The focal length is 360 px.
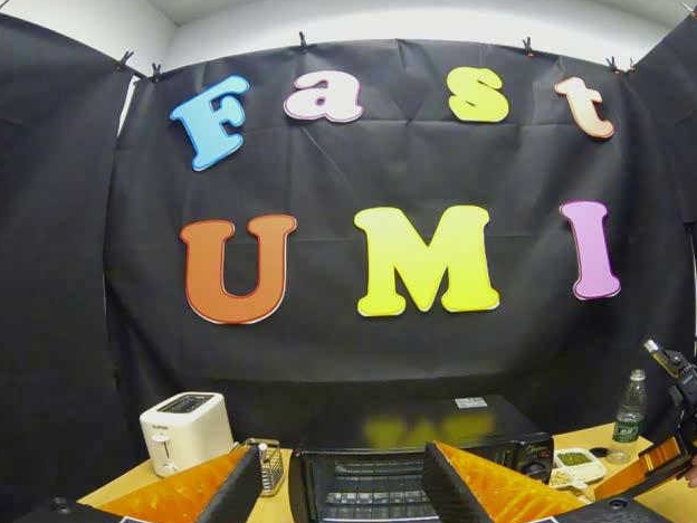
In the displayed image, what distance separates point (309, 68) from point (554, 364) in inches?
45.07

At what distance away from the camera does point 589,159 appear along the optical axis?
793 mm

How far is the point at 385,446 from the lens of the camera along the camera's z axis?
354mm

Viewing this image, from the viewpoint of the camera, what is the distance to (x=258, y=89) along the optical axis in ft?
3.044

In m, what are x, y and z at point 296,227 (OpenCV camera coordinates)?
(-0.123, -0.093, 0.839)

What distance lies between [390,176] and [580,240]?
51.2 cm

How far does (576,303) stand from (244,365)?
0.823 meters

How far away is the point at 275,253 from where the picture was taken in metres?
0.824

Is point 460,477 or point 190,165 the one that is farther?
point 190,165

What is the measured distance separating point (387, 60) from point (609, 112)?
711mm

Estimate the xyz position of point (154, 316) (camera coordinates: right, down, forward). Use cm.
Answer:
(-49.9, 15.0, 81.2)

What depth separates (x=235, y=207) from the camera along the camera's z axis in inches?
33.94

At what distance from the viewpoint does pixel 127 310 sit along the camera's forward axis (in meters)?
0.808

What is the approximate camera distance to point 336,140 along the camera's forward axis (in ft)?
2.884

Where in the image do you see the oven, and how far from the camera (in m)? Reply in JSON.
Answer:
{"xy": [410, 473], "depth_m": 0.500}

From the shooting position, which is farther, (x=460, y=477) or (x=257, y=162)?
(x=257, y=162)

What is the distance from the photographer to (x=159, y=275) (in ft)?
2.707

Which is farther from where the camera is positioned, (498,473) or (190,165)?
(190,165)
